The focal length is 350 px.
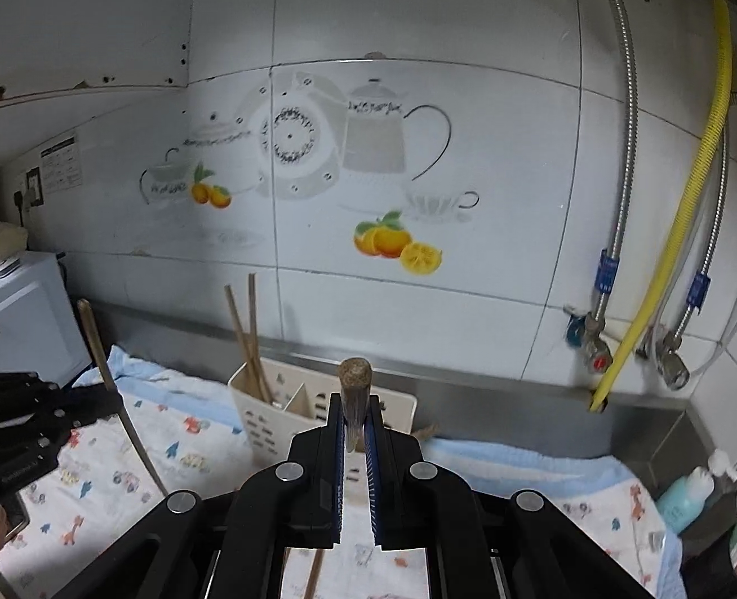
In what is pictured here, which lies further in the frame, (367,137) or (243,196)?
(243,196)

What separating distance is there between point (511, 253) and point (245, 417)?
1.145ft

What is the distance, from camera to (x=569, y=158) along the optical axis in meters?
0.29

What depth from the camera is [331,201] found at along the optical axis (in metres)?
0.38

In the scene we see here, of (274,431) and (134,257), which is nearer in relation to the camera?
(274,431)

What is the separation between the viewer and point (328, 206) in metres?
0.38

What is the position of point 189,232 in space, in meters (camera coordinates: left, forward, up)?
(0.251, 0.436, 0.097)

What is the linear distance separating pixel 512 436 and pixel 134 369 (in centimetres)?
64.4

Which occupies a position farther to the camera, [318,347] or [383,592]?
[318,347]

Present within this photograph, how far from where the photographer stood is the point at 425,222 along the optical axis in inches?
14.35

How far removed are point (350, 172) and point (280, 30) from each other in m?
0.19

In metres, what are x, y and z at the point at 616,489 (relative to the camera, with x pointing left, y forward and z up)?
(-0.351, 0.336, -0.255)

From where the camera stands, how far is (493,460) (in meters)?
0.43

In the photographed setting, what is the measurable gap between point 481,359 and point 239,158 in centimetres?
39.0

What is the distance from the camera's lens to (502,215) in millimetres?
341

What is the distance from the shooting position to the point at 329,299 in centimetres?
43.4

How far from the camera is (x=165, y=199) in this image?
16.54 inches

